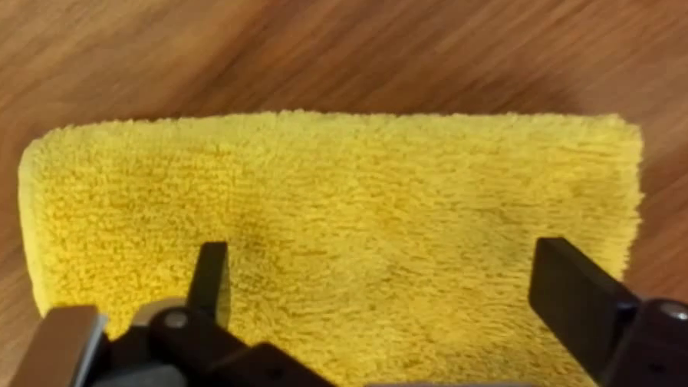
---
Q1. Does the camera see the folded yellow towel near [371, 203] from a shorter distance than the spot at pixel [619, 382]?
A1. No

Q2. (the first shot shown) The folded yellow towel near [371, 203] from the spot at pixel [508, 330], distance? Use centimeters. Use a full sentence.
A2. The folded yellow towel near [371, 203] and the spot at pixel [508, 330] are 5.9cm apart.

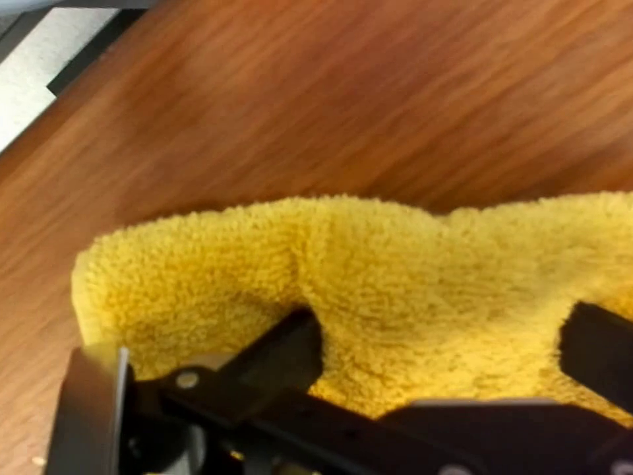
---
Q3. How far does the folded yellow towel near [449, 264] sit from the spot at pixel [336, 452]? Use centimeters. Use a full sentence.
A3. The straight-line distance between the spot at pixel [336, 452] and the folded yellow towel near [449, 264] is 6.0cm.

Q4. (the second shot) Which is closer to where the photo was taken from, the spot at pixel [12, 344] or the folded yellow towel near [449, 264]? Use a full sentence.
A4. When the spot at pixel [12, 344] and the folded yellow towel near [449, 264] are compared by distance to the camera, the closer is the folded yellow towel near [449, 264].

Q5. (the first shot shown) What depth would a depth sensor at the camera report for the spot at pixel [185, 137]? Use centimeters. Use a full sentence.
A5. Measured from the camera, the spot at pixel [185, 137] is 15.7cm away.

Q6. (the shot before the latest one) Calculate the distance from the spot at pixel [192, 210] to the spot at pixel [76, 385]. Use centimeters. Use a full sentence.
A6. The 3D distance between the spot at pixel [192, 210] and the spot at pixel [76, 385] comes to 7.7cm.

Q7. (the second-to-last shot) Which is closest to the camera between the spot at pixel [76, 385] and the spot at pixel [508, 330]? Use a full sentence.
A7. In the comparison between the spot at pixel [76, 385] and the spot at pixel [508, 330], the closer to the camera is the spot at pixel [76, 385].

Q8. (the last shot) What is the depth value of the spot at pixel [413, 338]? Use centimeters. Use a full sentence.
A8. The camera sees the spot at pixel [413, 338] at a depth of 12.9cm.

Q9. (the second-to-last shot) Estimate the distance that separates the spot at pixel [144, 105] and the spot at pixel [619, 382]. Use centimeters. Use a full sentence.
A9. The segment joining the spot at pixel [144, 105] and the spot at pixel [619, 382] has a length of 14.1cm.

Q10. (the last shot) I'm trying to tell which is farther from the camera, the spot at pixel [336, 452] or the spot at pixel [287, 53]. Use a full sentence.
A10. Comparing how far the spot at pixel [336, 452] and the spot at pixel [287, 53] are from the camera, the farther is the spot at pixel [287, 53].

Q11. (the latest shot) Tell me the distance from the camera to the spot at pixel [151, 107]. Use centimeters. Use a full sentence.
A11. In camera coordinates, the spot at pixel [151, 107] has a depth of 12.1cm.

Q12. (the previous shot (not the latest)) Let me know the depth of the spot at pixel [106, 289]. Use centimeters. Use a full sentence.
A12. Measured from the camera, the spot at pixel [106, 289] is 16.6cm away.

